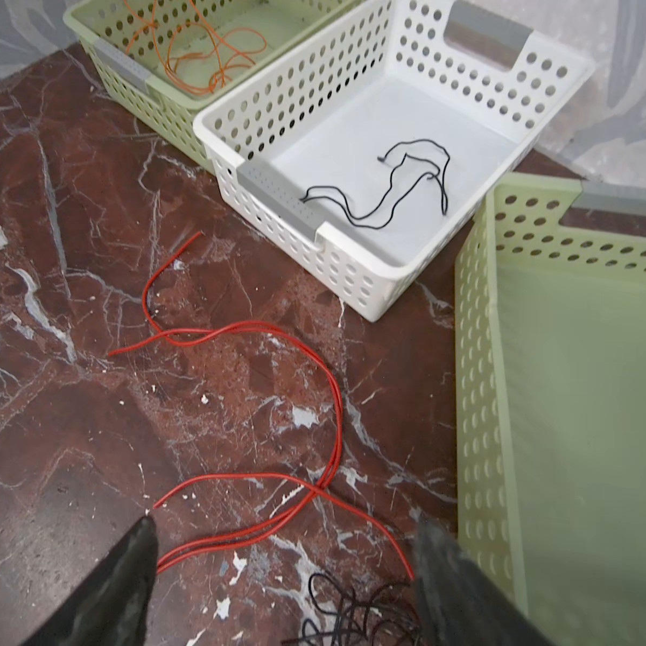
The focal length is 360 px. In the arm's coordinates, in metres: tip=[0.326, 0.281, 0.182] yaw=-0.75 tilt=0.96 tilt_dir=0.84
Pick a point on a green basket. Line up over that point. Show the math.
Green basket: pixel (633, 364)
Spot straight below the gripper: (284, 532)
Offset right in the picture ≈ 0.274 m
Offset up in the picture ≈ 0.105 m
Picture right, in the arm's axes = (cos(yaw), sin(yaw)) = (cos(-0.75), sin(-0.75)) = (0.732, -0.682)
Picture up, in the arm's axes = (-sin(yaw), cos(yaw)) = (0.682, 0.732)
Move = offset right · picture right + offset up · picture up = 0.274 · (0.732, -0.682) + 0.105 · (0.682, 0.732) = (0.272, -0.110) m
New position = tip + move = (0.326, 0.281) + (0.272, -0.110) = (0.598, 0.171) m
Distance to move = √(0.272² + (-0.110)²) = 0.293 m
Lined up before moving (within 0.02 m)? 0.293 ≥ 0.02, so no
